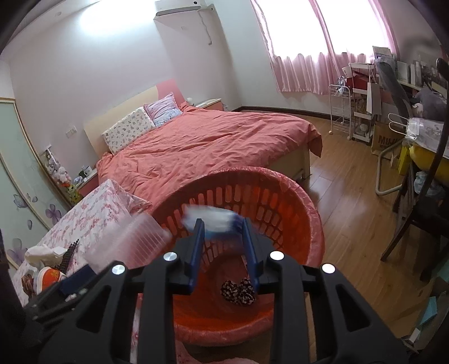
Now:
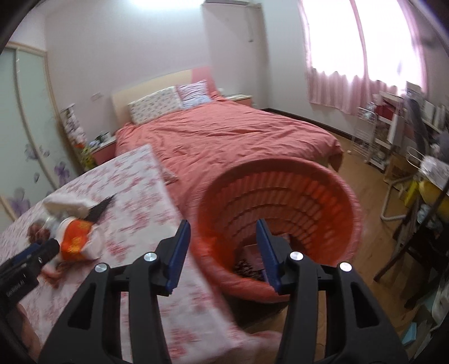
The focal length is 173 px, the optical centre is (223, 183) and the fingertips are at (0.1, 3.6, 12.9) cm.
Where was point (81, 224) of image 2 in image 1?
[53, 272]
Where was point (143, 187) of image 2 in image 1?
[98, 229]
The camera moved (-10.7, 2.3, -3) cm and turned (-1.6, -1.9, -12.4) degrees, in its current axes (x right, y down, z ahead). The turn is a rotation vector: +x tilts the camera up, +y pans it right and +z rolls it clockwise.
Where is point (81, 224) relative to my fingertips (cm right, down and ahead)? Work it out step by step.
In image 1: (53, 272)
Lens distortion: too large to triangulate
Depth by eye ≈ 20.8 cm
Right of the camera ≈ -23.5 cm
Down from the camera ≈ 6.8 cm
Offset = (right, down, depth) - fingertips = (-23.5, 6.8, 20.8) - (0.1, 3.6, 12.9) = (-23.6, 3.2, 7.9) cm
Would the fingertips close on that exact spot? no
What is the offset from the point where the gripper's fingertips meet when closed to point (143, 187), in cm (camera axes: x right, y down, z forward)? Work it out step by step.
In image 1: (98, 229)
Lens distortion: too large to triangulate
Depth by eye ≈ 32.9 cm
Right of the camera ≈ -16.4 cm
Down from the camera ≈ 0.9 cm
Offset = (right, down, depth) - fingertips = (-16.4, 0.9, 32.9) - (0.1, 3.6, 12.9) = (-16.5, -2.7, 20.0) cm
Would the fingertips close on that exact spot? no
